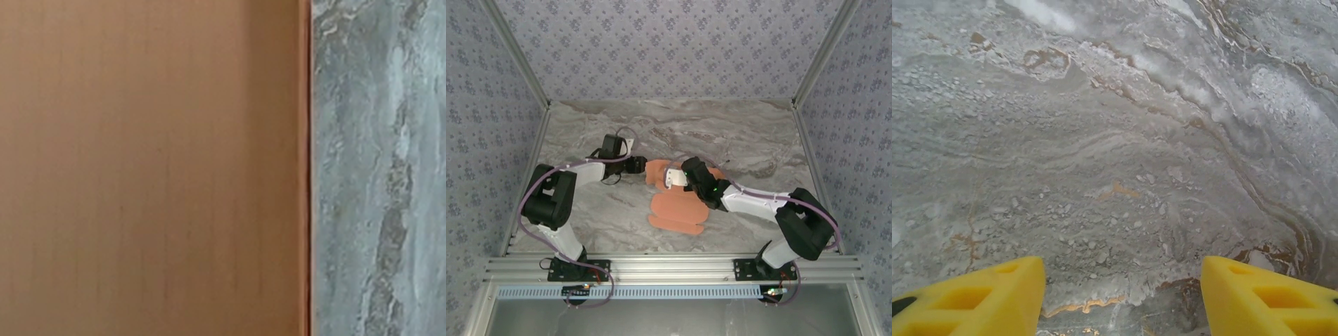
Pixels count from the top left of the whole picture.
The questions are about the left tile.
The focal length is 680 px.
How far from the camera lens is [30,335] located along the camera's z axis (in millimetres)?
137

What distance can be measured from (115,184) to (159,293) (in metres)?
0.023

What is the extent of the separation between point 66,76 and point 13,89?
0.011 metres

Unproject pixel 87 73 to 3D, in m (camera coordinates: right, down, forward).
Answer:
(-0.027, -0.019, 0.136)

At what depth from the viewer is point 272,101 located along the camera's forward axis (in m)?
0.126

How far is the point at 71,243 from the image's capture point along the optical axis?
5.34 inches

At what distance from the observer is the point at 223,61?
130 millimetres

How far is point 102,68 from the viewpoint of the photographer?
0.136m

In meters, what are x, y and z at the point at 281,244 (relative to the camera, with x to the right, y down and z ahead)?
(0.011, 0.014, 0.124)

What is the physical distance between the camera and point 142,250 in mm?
133

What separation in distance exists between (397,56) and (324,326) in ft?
0.438

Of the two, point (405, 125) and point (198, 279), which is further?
point (405, 125)

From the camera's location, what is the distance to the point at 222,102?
13.0 cm

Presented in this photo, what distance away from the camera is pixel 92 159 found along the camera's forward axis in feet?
0.445

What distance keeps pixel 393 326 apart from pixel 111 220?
0.793ft

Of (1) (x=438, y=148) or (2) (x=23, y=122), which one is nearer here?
(2) (x=23, y=122)

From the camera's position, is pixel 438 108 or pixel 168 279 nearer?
pixel 168 279
